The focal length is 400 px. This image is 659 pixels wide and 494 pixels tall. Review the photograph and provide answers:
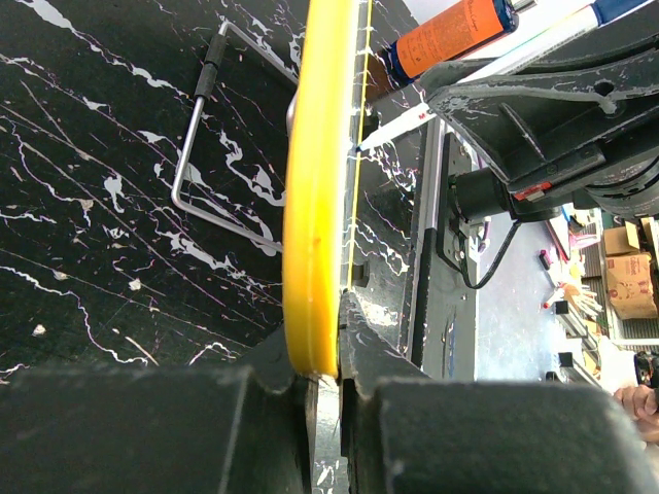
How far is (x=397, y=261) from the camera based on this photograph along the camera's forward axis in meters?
0.423

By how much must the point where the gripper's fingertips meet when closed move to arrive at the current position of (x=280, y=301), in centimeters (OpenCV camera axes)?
(-3.5, 1.8, 14.7)

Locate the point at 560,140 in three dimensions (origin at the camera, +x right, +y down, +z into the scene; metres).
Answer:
(0.124, -0.060, 0.214)

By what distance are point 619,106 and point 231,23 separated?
0.264m

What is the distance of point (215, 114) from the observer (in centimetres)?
28.2

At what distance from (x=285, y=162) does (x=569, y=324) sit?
0.797m

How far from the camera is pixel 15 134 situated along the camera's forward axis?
192 millimetres

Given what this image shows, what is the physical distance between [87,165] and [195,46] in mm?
122

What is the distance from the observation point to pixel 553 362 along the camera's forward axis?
753 millimetres

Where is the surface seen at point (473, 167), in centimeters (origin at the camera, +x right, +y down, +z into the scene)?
(21.5, -12.6, 60.5)

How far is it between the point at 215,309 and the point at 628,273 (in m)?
3.346

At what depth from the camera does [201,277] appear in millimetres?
252

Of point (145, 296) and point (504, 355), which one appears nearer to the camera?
point (145, 296)

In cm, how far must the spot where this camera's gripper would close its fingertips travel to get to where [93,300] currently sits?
13.3

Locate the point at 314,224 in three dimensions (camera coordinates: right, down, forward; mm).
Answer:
(-3, -4, 63)

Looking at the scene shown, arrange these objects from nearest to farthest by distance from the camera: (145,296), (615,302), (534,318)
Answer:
(145,296), (534,318), (615,302)

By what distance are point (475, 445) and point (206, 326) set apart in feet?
0.779

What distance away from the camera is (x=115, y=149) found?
0.743ft

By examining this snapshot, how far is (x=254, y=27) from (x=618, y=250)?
3.372 meters

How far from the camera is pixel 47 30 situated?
21.1cm

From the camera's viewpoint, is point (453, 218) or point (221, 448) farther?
point (453, 218)

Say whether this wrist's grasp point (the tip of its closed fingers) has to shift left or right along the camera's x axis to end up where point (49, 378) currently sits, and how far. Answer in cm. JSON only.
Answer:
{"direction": "left", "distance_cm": 2.3}

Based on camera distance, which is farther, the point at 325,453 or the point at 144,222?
the point at 325,453

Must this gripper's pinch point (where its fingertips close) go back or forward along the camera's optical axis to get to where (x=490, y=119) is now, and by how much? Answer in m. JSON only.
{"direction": "forward", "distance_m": 0.056}

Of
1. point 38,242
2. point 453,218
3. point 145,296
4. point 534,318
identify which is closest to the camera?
point 38,242

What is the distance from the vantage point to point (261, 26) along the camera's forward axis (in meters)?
0.331

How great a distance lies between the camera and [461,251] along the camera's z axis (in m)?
0.521
